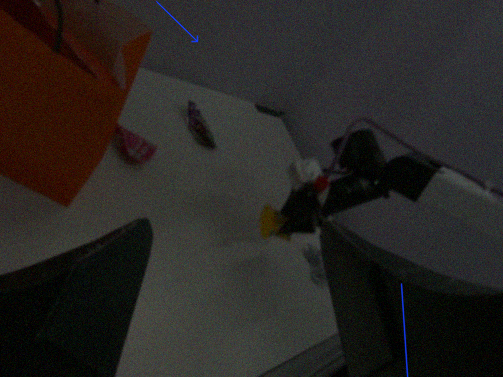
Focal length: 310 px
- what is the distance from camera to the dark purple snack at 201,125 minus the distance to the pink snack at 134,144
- It's 14.7 cm farther away.
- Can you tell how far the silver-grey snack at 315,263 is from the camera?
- Around 72.6 cm.
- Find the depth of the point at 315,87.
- Its depth is about 103.3 cm.
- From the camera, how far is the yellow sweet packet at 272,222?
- It's roughly 55.9 cm from the lens.
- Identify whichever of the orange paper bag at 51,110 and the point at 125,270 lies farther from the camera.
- I think the orange paper bag at 51,110.
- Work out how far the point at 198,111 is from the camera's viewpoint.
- Looks like 75.1 cm.
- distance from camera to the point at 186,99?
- Estimated at 77.9 cm.
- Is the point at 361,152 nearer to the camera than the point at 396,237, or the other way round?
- The point at 361,152 sits closer.
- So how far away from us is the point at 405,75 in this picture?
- I'd say 82.5 cm.
